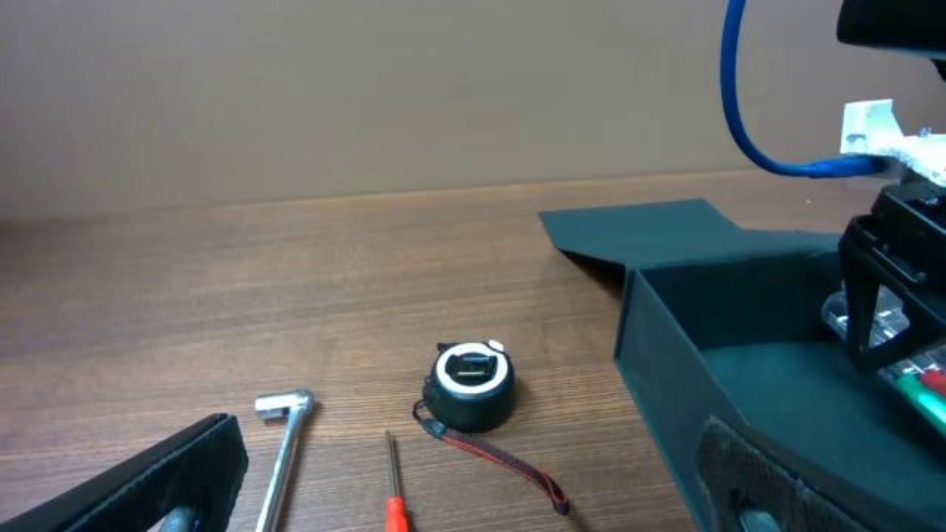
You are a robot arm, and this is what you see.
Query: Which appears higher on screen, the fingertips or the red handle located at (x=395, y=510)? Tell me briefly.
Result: The fingertips are higher in the photo.
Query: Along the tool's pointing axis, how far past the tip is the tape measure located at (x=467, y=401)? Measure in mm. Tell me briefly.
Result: Close to 148 mm.
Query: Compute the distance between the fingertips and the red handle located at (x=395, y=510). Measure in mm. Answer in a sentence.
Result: It measures 179 mm.
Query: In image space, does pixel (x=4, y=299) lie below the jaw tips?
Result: No.
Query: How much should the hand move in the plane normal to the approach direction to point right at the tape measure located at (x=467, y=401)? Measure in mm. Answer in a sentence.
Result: It's 4 mm left and 123 mm down in the gripper's frame.
